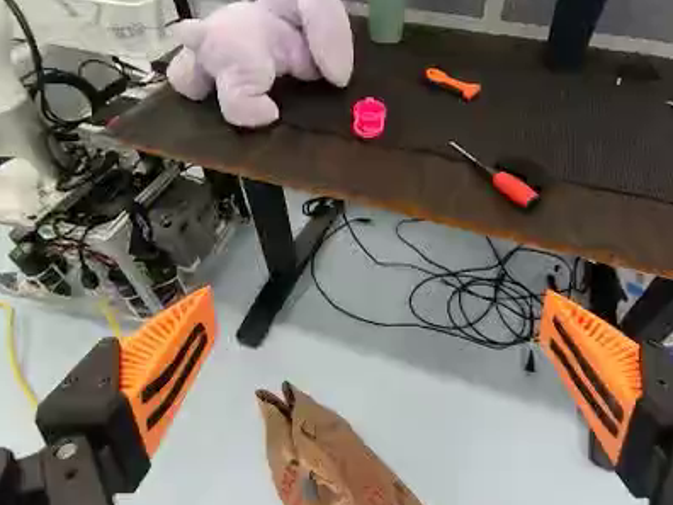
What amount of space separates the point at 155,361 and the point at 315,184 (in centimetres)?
41.9

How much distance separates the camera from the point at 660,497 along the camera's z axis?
9.1 centimetres

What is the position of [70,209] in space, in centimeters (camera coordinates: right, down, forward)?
(-53.7, -8.9, 88.1)

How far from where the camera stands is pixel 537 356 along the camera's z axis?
1.018 metres

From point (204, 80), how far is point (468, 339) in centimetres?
85.7

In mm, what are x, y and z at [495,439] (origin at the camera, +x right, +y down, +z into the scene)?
(354, 415, 907)

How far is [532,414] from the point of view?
933 mm

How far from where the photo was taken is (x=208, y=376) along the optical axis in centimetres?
106.2

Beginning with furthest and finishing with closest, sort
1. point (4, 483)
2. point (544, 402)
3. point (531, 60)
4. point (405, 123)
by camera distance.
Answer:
point (544, 402) > point (531, 60) > point (405, 123) > point (4, 483)

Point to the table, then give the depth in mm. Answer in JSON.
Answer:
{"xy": [634, 175], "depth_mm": 511}

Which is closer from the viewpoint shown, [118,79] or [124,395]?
[124,395]

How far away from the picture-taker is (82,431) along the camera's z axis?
0.394ft

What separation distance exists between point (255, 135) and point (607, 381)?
1.894 ft

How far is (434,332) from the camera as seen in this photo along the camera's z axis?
3.567ft

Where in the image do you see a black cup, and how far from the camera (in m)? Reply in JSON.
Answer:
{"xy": [578, 16], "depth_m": 0.664}

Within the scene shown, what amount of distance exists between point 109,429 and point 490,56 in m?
0.866

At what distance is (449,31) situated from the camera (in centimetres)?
86.3

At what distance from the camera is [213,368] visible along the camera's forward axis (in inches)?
42.32

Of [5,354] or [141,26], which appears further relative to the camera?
[5,354]

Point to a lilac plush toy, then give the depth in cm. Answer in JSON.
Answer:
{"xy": [259, 43], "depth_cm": 57.2}
